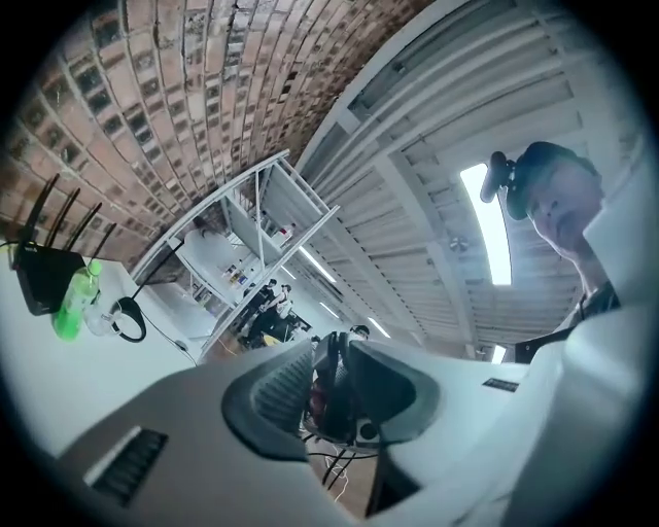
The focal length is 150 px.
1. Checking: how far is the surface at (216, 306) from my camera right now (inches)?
Roughly 57.8 inches
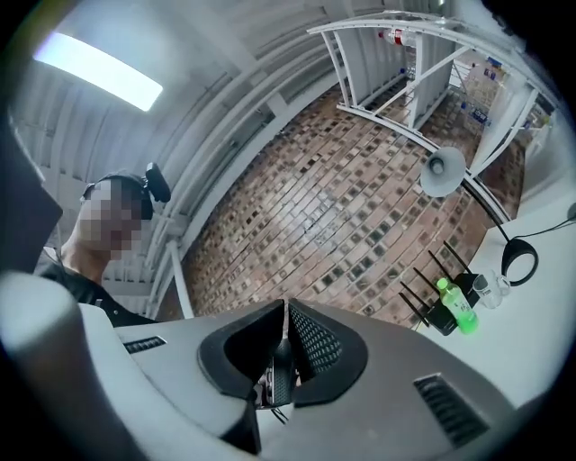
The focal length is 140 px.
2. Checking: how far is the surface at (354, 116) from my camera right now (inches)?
Roughly 31.7 inches
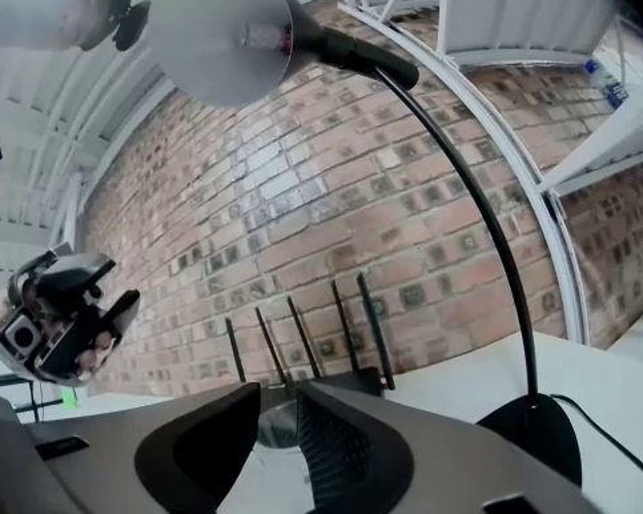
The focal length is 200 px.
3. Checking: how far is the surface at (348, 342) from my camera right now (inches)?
Roughly 16.1 inches
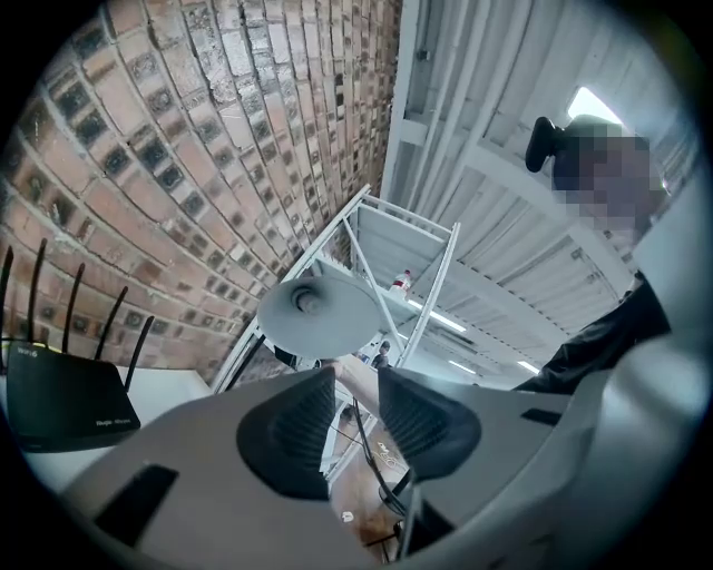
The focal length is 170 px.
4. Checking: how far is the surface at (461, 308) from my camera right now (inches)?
Roughly 134.6 inches
